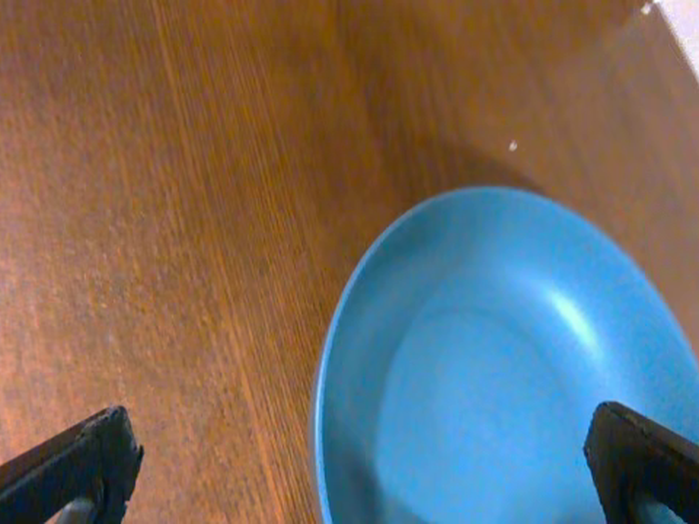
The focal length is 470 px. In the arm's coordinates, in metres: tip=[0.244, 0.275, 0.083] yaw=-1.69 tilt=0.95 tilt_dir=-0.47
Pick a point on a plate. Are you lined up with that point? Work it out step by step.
Plate: pixel (506, 326)
Going straight down, the gripper lands at: (251, 447)
Gap right in the image ≈ 0.124 m
Gap up in the image ≈ 0.061 m
Image right, in the arm's axes = (cos(yaw), sin(yaw)) = (cos(-1.69), sin(-1.69)) = (-0.119, -0.993)
Image up, in the arm's axes = (-sin(yaw), cos(yaw)) = (0.993, -0.119)
Move = gap right × image right + gap up × image up = 0.124 × (-0.119, -0.993) + 0.061 × (0.993, -0.119) = (0.046, -0.130) m
Goal = tip + move = (0.244, 0.275) + (0.046, -0.130) = (0.290, 0.145) m
Distance to move = √(0.046² + (-0.130)²) = 0.138 m
Lined up (within 0.02 m)? 0.138 ≥ 0.02, so no
